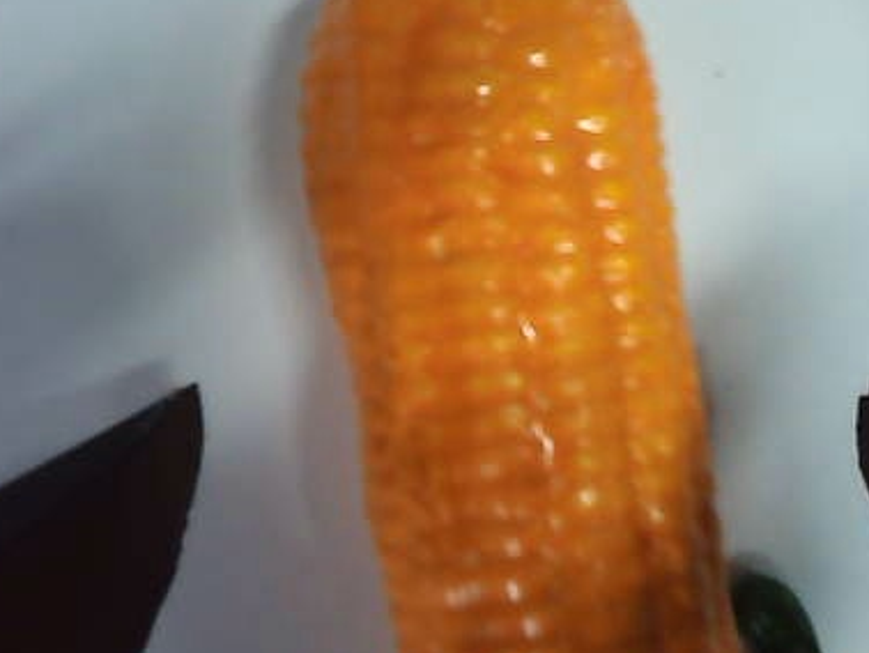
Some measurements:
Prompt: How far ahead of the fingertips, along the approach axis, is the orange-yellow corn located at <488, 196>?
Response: The forward distance from the fingertips along the gripper's axis to the orange-yellow corn located at <488, 196> is 0.6 cm.

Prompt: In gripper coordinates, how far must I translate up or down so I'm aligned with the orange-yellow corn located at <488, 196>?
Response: The up/down move of the end effector in its own frame that lines it up with the orange-yellow corn located at <488, 196> is 2.8 cm up.

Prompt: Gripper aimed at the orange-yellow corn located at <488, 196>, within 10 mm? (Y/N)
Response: N

